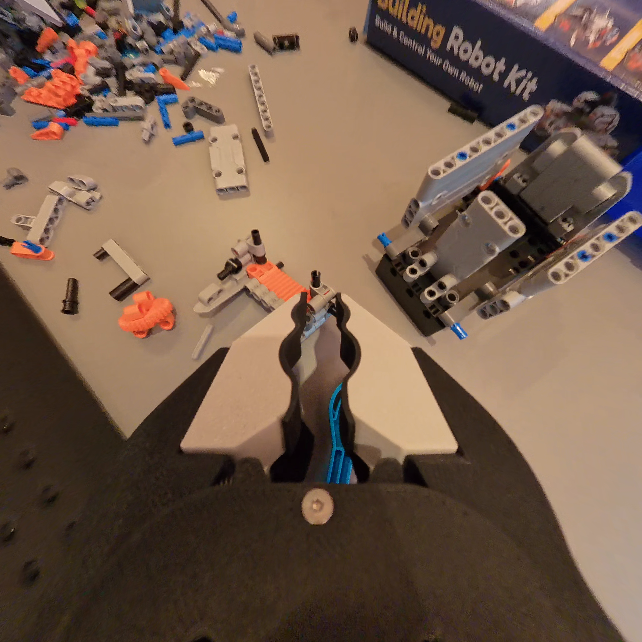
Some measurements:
How far back from the lens is the point at <517, 337>?

About 17.8 centimeters from the camera.

distance camera the point at <399, 371>

I'd say 8.5 centimeters.

What's the distance between the point at <101, 519> and the point at <610, 243>?

Somewhere around 19.1 centimeters.

I need to know which of the point at <610, 243> and the point at <166, 152> is farther from the camera.

That's the point at <166, 152>.

What's the as-the-crow-flies distance from the point at <166, 152> to the point at <623, 383>?

Around 35.8 centimeters, point to point.

